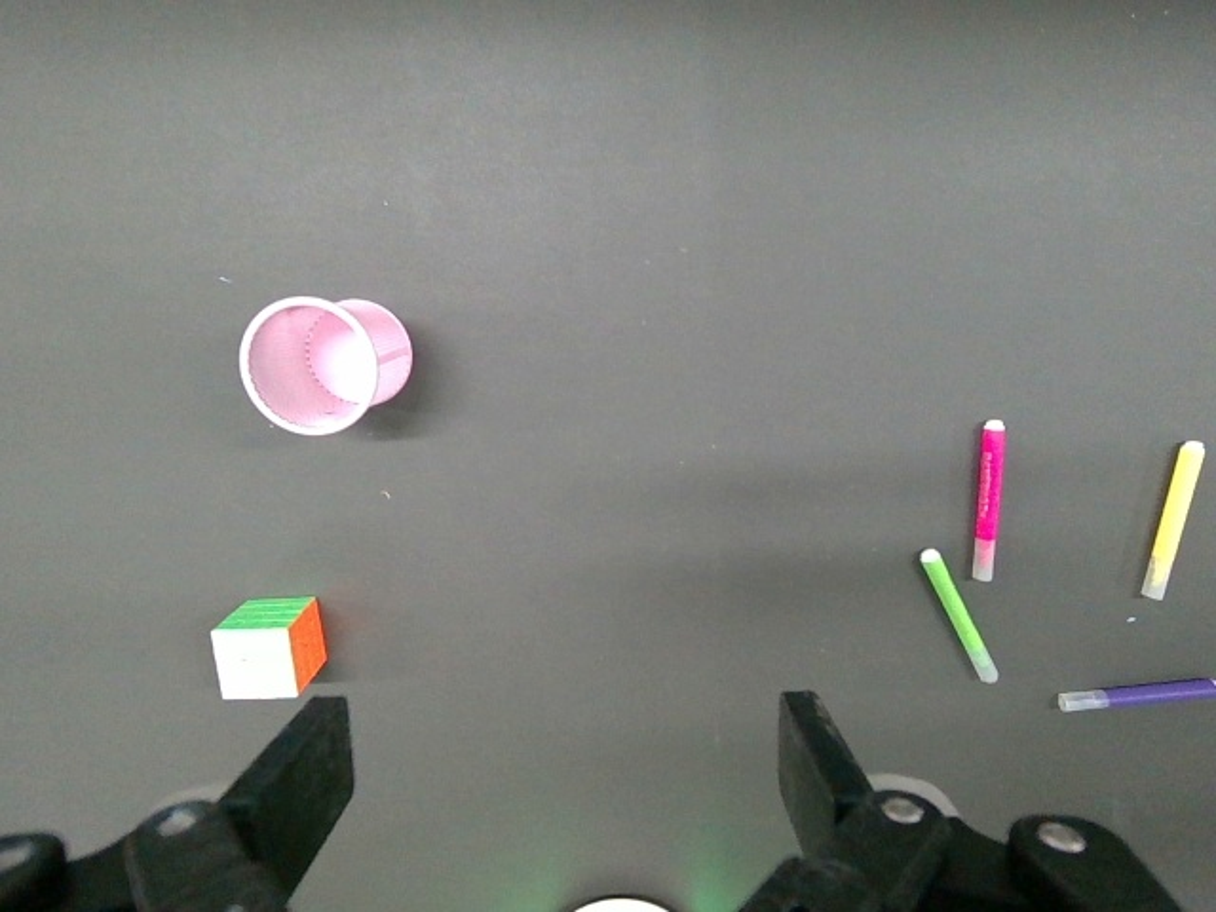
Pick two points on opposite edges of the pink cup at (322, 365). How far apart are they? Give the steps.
Physical size ~ 11.8 cm
Opposite edges: (240, 365), (411, 365)
Size in pixels = 411 - 240 = 171 px
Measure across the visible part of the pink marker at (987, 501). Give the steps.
Physical size ~ 13.3 cm
Opposite edges: (982, 580), (994, 421)
Size in pixels = sqrt((994 - 982)**2 + (580 - 421)**2) = 159 px
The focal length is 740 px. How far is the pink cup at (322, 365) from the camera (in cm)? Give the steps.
Depth = focal length * physical size / size in pixels = 740 * 11.8 / 171 = 51.1 cm
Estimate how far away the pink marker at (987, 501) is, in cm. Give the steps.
Depth = focal length * physical size / size in pixels = 740 * 13.3 / 159 = 61.9 cm
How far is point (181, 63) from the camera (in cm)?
52.3
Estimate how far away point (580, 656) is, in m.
0.632
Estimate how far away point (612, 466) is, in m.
0.591
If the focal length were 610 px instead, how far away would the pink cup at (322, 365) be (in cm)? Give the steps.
Depth = focal length * physical size / size in pixels = 610 * 11.8 / 171 = 42.1 cm
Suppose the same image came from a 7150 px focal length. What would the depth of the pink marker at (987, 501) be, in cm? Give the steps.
Depth = focal length * physical size / size in pixels = 7150 * 13.3 / 159 = 598.1 cm
